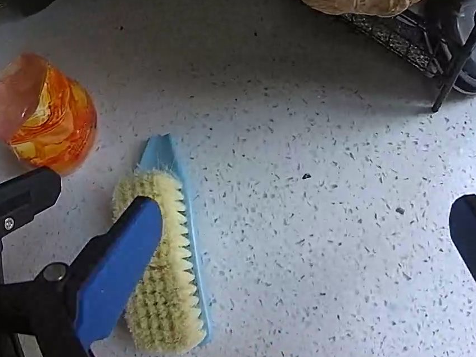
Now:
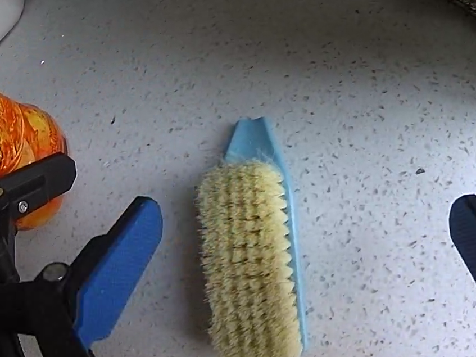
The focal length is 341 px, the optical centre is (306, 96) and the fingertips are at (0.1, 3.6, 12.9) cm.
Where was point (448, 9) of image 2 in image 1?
[337, 26]
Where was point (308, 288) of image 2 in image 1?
[210, 281]
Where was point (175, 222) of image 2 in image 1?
[102, 225]
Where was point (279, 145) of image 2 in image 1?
[182, 157]
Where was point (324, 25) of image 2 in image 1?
[227, 49]
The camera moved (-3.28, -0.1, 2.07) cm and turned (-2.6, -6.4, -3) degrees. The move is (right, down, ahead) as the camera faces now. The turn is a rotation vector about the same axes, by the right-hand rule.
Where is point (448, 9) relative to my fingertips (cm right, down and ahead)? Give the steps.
Match in image 1: (337, 26)
Lens distortion: too large to triangulate
Depth ≈ 17.0 cm
Right of the camera ≈ 7.7 cm
Down from the camera ≈ -4.7 cm
From the fingertips = (right, down, depth) - fingertips = (7.7, -4.7, 17.0) - (0.1, 3.6, 12.9) = (7.6, -8.3, 4.1) cm
Between the fingers? no
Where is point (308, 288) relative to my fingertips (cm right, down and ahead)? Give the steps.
Match in image 1: (210, 281)
Lens distortion: too large to triangulate
Depth ≈ 12.1 cm
Right of the camera ≈ 0.1 cm
Down from the camera ≈ 7.6 cm
From the fingertips = (right, down, depth) - fingertips = (0.1, 7.6, 12.1) - (0.1, 3.6, 12.9) = (0.0, 4.0, -0.8) cm
Between the fingers? no
